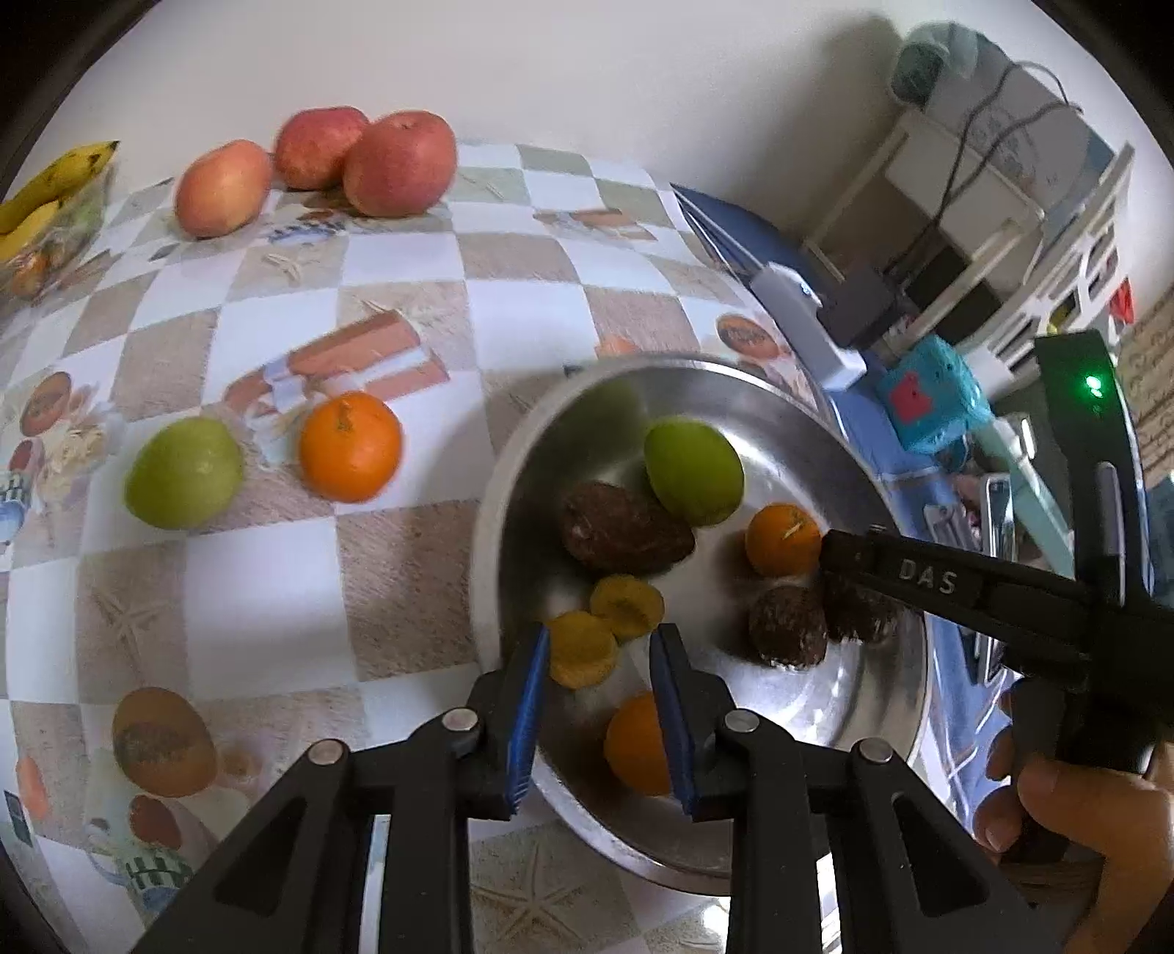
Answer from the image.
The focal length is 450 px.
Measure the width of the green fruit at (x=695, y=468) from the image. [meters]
0.038
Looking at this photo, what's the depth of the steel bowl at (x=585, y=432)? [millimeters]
180
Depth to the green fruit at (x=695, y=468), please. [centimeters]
17.3
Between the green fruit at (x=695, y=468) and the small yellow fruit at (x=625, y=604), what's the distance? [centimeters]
6.0
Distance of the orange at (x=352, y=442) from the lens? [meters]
0.129
